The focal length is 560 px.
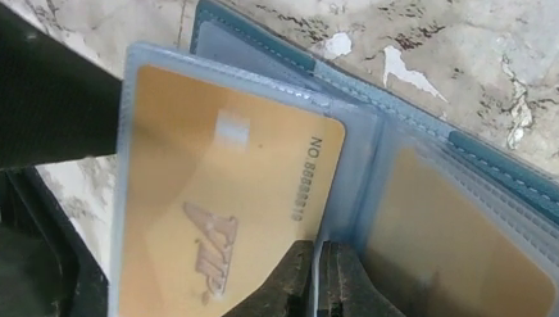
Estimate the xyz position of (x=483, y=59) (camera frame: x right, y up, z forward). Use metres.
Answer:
(0.043, 0.021, 0.114)

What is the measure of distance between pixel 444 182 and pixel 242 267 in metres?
0.062

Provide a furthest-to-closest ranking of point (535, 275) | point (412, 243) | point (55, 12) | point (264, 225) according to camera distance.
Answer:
1. point (55, 12)
2. point (264, 225)
3. point (412, 243)
4. point (535, 275)

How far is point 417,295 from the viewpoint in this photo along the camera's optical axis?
11.8 centimetres

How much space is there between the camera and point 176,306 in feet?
0.523

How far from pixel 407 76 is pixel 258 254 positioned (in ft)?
0.195

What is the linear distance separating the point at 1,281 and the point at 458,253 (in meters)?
0.081

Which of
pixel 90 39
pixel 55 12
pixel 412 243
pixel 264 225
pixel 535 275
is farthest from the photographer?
pixel 55 12

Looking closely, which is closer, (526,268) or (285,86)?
(526,268)

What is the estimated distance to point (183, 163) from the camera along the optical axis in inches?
5.66

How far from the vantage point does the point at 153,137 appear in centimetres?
14.4

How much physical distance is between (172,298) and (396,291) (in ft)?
0.220

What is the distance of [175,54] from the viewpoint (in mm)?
136

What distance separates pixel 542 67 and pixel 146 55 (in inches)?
3.49

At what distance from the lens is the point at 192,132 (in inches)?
5.53

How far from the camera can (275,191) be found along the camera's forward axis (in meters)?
0.140

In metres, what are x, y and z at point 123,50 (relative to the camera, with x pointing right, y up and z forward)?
(-0.062, 0.044, 0.237)

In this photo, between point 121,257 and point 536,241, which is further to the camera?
point 121,257

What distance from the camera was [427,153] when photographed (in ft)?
0.392

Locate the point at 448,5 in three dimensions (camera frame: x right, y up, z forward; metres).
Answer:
(0.037, 0.033, 0.119)

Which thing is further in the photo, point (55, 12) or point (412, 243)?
point (55, 12)

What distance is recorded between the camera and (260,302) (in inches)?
3.93
